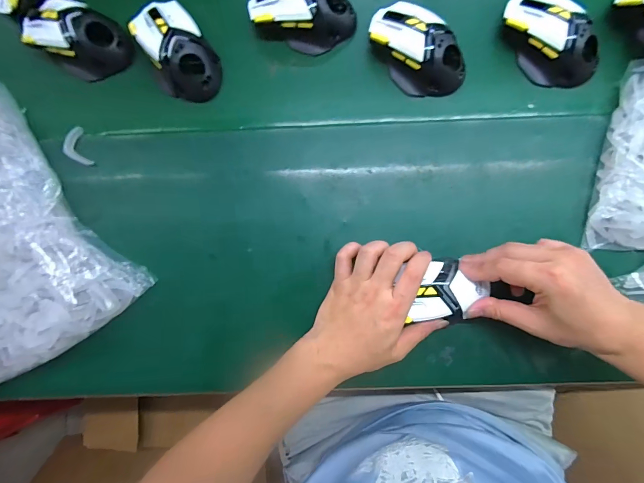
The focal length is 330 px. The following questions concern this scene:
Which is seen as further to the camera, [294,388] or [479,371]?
[479,371]

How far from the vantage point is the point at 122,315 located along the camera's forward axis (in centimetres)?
39.2

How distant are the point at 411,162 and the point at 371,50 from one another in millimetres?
144

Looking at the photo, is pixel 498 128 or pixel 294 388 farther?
pixel 498 128

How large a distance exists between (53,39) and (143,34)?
0.102 m

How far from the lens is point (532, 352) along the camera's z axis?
34.8cm

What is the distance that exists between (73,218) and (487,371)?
495mm

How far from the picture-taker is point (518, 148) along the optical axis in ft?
1.192

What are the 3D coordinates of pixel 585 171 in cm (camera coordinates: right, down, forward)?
(29.5, -7.8, 35.4)

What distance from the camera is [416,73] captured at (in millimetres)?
371

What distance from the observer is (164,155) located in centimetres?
40.9

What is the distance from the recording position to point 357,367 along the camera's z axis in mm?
323

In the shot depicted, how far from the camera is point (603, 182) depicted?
0.344 meters

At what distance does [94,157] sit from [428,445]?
492 mm

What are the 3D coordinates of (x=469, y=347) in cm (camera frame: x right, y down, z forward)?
(16.5, 11.9, 35.4)

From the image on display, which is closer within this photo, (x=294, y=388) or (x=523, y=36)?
(x=294, y=388)

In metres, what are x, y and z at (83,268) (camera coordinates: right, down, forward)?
(-0.251, 0.030, 0.370)

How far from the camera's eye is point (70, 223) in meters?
0.387

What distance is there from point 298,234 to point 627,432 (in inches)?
20.92

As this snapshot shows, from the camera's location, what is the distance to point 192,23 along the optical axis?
1.278 ft

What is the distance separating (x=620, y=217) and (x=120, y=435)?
3.711 feet
